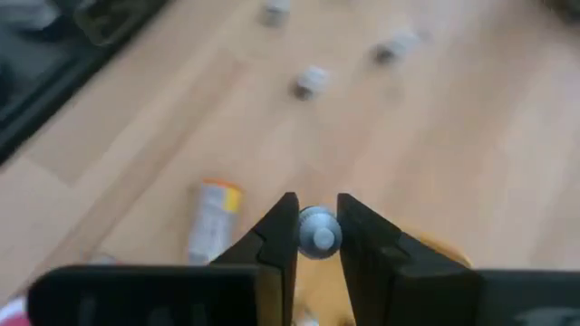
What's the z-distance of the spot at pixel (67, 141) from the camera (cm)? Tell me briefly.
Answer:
From the viewpoint of this photo, the spot at pixel (67, 141) is 24 centimetres away.
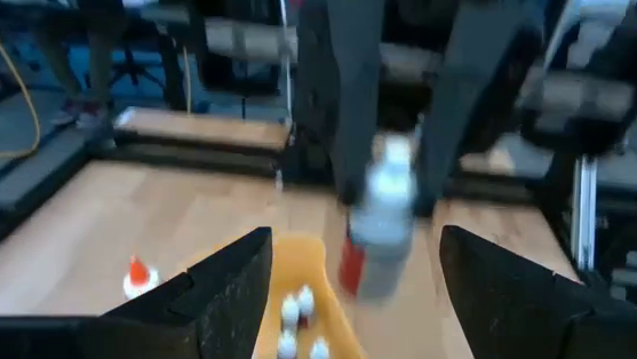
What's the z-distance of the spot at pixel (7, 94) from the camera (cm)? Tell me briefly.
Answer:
From the viewpoint of this photo, the spot at pixel (7, 94) is 250 centimetres away.
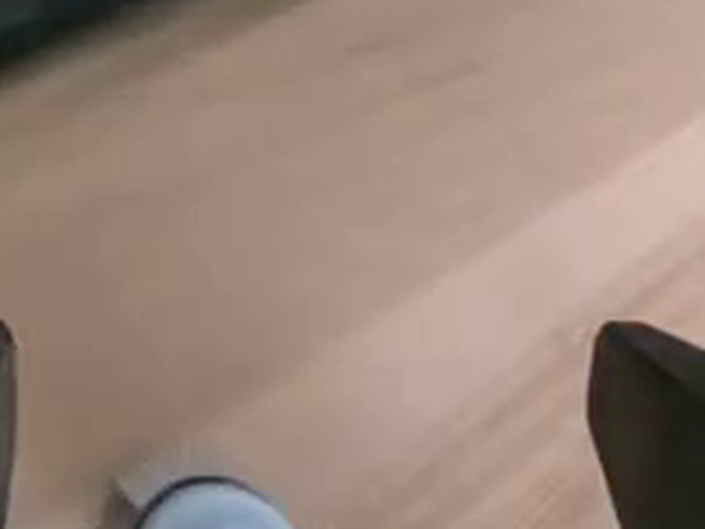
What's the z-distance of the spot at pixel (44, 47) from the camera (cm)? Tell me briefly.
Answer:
From the viewpoint of this photo, the spot at pixel (44, 47) is 15 centimetres away.
